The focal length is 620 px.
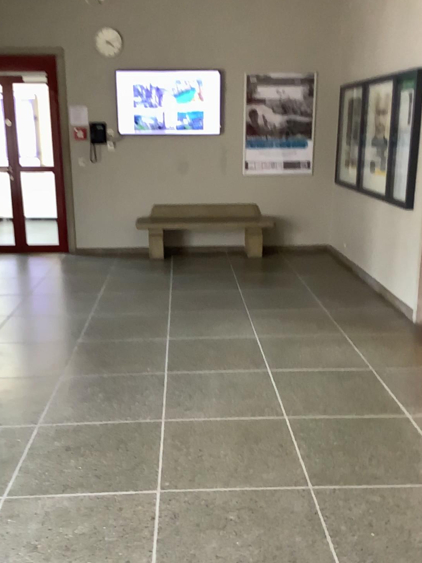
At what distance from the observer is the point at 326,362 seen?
4.24 metres

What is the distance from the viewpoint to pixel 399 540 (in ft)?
7.99

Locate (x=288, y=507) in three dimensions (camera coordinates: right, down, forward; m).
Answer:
(0.33, 0.97, 2.64)

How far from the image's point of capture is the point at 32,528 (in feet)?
8.22

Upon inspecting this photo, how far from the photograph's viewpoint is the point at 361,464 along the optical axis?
117 inches

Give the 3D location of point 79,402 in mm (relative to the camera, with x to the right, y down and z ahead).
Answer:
(-779, 717, 3628)

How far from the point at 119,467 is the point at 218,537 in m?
0.70

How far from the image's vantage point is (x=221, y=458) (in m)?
3.04

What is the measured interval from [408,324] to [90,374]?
2582mm

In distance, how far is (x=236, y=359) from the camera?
428cm

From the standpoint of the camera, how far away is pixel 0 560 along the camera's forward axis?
232 cm

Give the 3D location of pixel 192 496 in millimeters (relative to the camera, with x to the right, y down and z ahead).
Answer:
(-81, 950, 2729)

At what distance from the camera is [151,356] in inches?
171

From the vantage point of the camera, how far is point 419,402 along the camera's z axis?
3633mm
